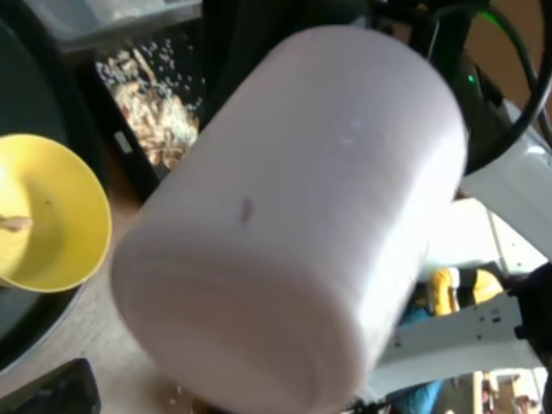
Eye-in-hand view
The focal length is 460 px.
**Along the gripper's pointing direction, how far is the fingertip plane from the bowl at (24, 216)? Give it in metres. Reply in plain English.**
The bowl at (24, 216) lies ahead of the gripper tips, along the gripper axis, by 0.267 metres.

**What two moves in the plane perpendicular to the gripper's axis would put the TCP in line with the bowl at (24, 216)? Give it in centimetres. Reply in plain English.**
Aligning the claw with the bowl at (24, 216) in the tool frame takes 24.5 centimetres left and 9.2 centimetres down.

